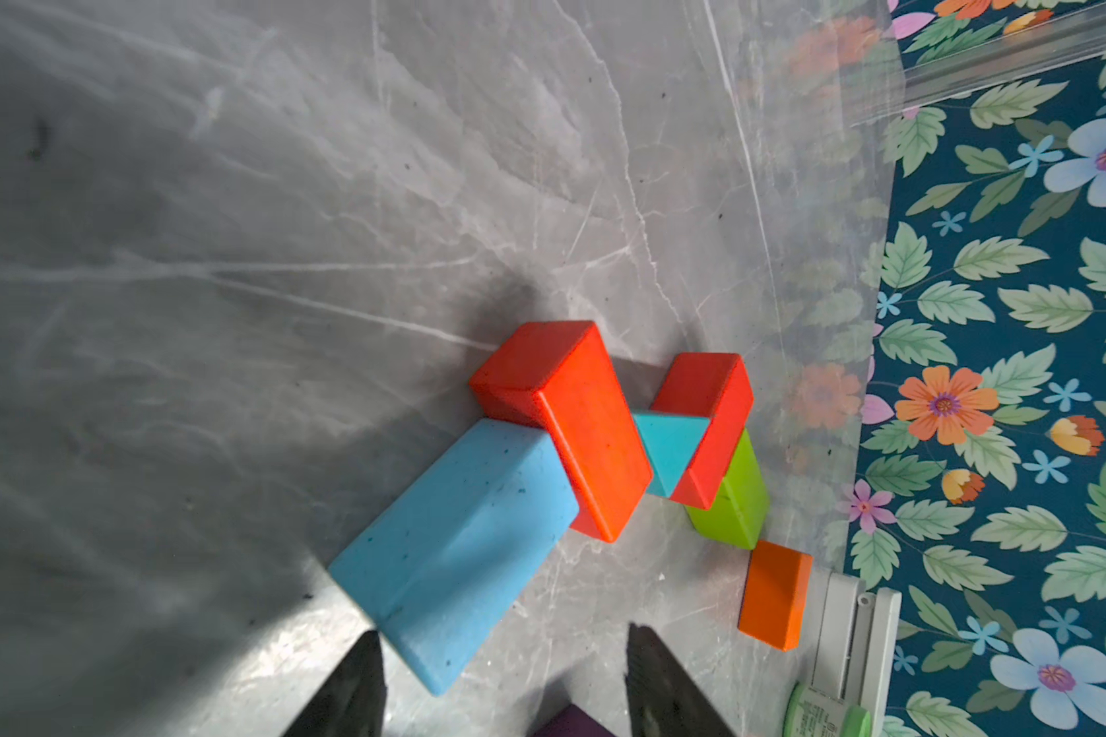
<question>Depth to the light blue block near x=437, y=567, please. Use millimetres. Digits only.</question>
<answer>96</answer>
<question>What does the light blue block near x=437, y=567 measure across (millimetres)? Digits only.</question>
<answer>37</answer>
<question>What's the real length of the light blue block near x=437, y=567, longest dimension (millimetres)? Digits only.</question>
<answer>55</answer>
